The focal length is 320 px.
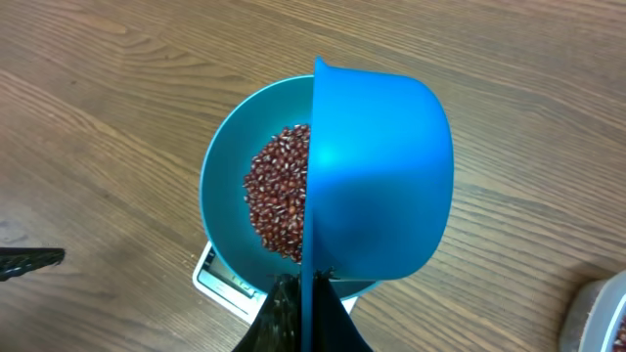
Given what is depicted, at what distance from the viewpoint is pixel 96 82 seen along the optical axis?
1.332 ft

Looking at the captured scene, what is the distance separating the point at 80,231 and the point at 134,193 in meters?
0.080

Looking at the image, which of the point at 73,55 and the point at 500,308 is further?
the point at 73,55

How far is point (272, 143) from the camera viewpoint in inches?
11.44

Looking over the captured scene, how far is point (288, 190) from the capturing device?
275mm

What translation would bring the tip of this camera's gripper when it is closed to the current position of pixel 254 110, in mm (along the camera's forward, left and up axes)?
(165, 45, 88)

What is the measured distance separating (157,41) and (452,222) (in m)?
0.407

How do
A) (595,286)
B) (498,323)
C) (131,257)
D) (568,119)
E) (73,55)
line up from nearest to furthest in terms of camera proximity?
(595,286), (498,323), (568,119), (131,257), (73,55)

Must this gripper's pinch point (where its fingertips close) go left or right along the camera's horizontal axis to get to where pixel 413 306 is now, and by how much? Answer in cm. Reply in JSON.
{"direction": "right", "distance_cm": 9.6}

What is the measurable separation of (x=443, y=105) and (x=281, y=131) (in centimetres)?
17.0

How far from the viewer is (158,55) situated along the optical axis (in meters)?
0.397

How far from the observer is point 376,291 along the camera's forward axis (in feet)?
0.990

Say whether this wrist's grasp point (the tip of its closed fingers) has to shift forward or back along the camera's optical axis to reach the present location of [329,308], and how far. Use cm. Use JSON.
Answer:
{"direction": "back", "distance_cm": 2.6}

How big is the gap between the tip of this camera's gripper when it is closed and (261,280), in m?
0.147

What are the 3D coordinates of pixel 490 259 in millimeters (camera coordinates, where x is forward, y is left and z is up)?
(290, -166, -79)

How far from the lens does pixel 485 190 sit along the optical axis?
0.302m

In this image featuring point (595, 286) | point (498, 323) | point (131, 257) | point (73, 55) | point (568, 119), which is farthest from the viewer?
point (73, 55)

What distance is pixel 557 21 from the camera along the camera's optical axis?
1.056ft

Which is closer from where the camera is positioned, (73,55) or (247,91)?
(247,91)

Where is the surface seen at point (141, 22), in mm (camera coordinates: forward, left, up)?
(412, 222, 199)

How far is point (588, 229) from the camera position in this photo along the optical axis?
28.2 centimetres

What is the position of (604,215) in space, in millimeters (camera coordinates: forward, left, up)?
(282, -264, -37)

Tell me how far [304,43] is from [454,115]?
0.603 feet

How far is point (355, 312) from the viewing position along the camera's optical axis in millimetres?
301

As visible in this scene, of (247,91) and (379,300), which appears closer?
(379,300)

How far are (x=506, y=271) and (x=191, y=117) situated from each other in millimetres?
364

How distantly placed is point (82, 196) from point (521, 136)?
1.602 ft
